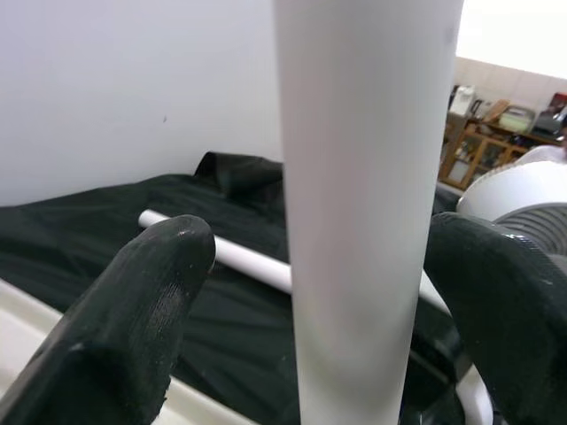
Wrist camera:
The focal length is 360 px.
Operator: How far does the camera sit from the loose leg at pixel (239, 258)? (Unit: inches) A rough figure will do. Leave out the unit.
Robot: 19
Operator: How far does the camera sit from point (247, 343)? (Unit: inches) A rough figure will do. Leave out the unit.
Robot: 15
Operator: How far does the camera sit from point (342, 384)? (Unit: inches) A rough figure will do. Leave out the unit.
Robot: 4
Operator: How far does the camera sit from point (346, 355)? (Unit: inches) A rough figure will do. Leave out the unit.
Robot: 3
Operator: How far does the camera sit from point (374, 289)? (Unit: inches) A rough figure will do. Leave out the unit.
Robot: 3
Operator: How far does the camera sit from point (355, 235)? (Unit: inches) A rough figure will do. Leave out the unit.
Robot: 3
